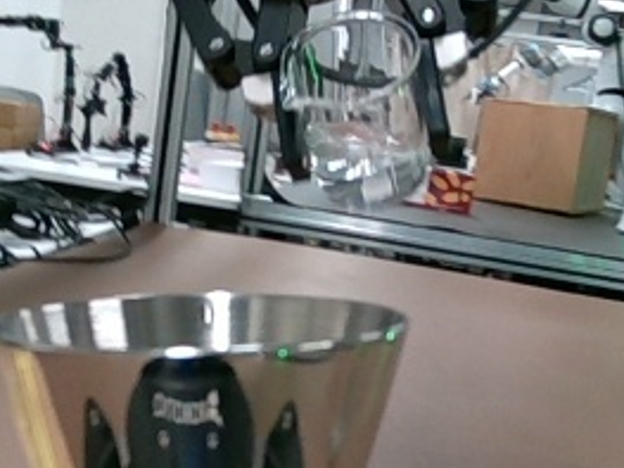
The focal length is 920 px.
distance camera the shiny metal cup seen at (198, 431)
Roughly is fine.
9 centimeters.
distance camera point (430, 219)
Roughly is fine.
219 centimeters.
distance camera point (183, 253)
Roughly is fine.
124 centimeters.
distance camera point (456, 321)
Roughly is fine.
104 centimeters.
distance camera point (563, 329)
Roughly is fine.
109 centimeters.
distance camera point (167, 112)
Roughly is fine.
142 centimeters.
